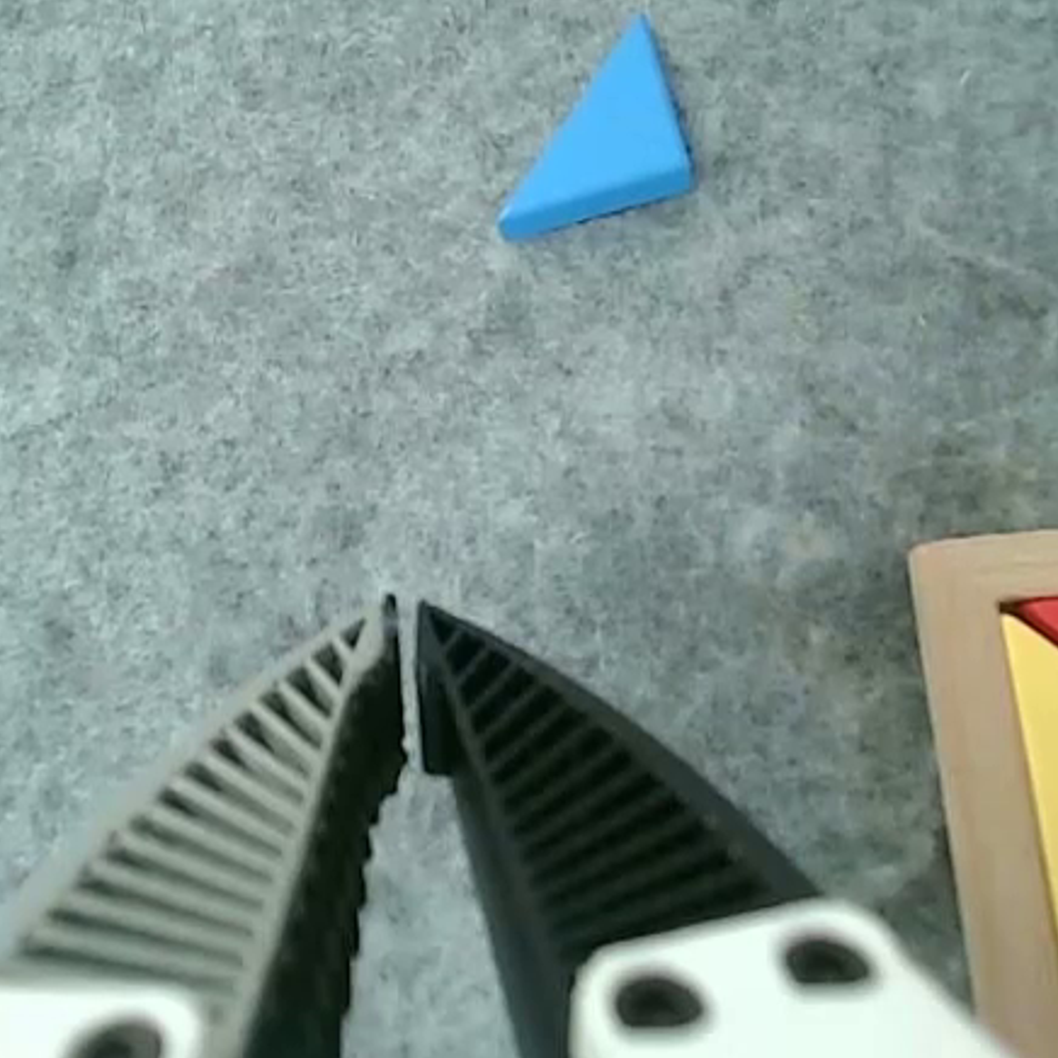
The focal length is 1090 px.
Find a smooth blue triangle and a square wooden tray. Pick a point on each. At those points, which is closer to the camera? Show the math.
Smooth blue triangle: pixel (600, 141), depth ≈ 18.5 cm
Square wooden tray: pixel (957, 799), depth ≈ 15.0 cm
Compare the depths: 15.0 < 18.5
Closer: square wooden tray
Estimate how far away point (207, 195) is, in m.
0.200
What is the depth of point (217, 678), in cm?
17.8
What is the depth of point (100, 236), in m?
0.203
